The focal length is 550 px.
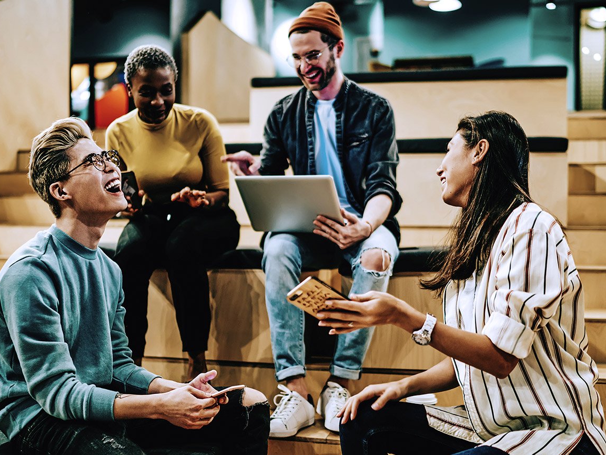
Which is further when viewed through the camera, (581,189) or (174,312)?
(581,189)

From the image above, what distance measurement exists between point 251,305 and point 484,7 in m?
8.47

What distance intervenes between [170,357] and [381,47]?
27.0ft

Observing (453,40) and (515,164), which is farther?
(453,40)

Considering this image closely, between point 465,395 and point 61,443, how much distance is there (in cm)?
78

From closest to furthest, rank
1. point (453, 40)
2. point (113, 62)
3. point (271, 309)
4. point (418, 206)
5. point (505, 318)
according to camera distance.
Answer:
point (505, 318)
point (271, 309)
point (418, 206)
point (113, 62)
point (453, 40)

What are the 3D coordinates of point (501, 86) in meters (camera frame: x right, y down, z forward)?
(1.02, -0.73, 2.86)

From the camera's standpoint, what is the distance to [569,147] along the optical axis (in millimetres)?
3203

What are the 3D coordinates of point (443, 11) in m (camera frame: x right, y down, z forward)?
(2.30, -3.54, 9.03)

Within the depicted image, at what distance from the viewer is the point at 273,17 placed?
8.85m

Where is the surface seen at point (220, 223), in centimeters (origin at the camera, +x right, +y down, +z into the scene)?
(-30, -2, 198)

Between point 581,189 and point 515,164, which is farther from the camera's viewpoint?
point 581,189

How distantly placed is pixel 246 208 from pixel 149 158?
18.4 inches

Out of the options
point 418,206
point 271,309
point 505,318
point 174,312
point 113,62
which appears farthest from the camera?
point 113,62

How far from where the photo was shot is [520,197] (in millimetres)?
1065

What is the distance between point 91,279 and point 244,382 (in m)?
0.98

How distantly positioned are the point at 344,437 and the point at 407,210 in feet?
5.48

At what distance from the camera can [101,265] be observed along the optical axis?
1214mm

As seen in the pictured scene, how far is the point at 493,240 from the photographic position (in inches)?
42.1

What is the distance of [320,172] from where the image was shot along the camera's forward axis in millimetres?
2051

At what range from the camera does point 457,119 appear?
292 centimetres

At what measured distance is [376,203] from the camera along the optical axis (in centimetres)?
184

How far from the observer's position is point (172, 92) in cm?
199
